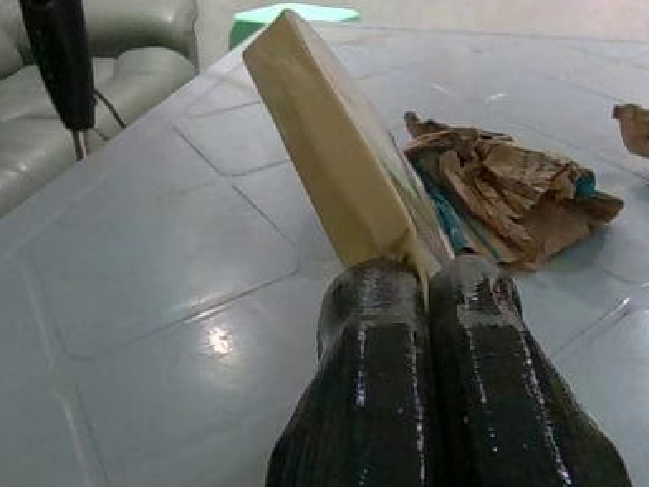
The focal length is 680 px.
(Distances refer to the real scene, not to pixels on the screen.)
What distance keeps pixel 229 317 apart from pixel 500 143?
0.544 feet

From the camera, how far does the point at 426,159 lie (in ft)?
1.10

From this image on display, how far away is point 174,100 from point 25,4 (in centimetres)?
31.7

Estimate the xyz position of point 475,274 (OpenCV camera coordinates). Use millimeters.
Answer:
(21, 4, 91)

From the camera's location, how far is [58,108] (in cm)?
80.8

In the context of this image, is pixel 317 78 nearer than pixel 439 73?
Yes

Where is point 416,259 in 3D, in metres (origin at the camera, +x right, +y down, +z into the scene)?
(0.015, 0.003, 0.112)

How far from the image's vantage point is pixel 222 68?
1.967ft

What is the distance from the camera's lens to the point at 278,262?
0.31 meters

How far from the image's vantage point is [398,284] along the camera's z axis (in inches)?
3.67

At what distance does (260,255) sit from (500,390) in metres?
0.25

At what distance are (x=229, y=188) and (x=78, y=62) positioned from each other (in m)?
0.48

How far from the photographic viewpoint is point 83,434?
0.22 m

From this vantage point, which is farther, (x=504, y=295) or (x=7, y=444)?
(x=7, y=444)

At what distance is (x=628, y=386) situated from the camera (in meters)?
0.23

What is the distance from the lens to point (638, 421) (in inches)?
8.46

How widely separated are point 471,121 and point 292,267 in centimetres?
23.7

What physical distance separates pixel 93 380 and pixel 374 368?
0.637 ft

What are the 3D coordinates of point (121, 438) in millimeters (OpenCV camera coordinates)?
(-63, 61, 214)

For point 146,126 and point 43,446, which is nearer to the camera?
point 43,446

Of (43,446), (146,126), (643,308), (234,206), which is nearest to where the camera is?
(43,446)

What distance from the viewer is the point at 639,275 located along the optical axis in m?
0.29

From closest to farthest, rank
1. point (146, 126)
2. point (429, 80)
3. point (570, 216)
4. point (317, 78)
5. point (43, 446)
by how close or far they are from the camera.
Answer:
point (317, 78), point (43, 446), point (570, 216), point (146, 126), point (429, 80)
